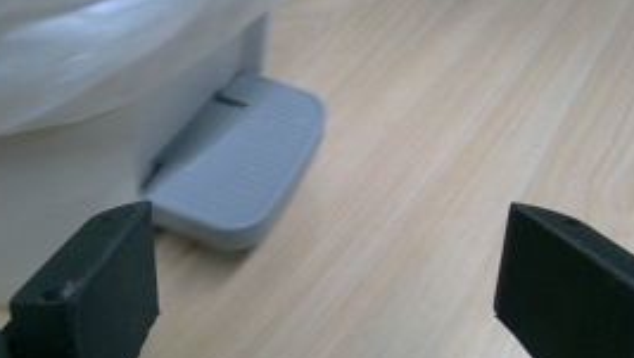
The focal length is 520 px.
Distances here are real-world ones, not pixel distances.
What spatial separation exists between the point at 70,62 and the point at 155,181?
0.070 metres

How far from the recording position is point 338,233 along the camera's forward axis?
0.613 feet

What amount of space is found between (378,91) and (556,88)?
0.090 meters

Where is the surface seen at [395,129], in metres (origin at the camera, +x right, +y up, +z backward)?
(0.033, 0.021, -0.228)

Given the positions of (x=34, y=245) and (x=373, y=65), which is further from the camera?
(x=373, y=65)

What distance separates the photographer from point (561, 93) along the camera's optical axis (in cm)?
25.9

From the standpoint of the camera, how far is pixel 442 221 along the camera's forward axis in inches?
7.75

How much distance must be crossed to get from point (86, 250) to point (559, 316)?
7.6cm

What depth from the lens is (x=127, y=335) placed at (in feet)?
0.267

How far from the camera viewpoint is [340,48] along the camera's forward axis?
0.262 meters

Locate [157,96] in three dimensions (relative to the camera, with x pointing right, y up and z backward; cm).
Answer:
(-4.4, 2.3, -14.0)

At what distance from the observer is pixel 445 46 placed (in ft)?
0.898

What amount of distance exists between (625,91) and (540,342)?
22.1 centimetres

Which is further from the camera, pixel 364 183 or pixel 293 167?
pixel 364 183

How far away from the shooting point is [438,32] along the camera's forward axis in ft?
0.924

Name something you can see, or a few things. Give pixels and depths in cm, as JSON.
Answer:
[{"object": "pedal", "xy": [238, 160], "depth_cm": 16.4}]

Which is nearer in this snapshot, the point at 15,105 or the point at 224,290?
the point at 15,105

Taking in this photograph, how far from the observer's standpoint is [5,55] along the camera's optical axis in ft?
0.264
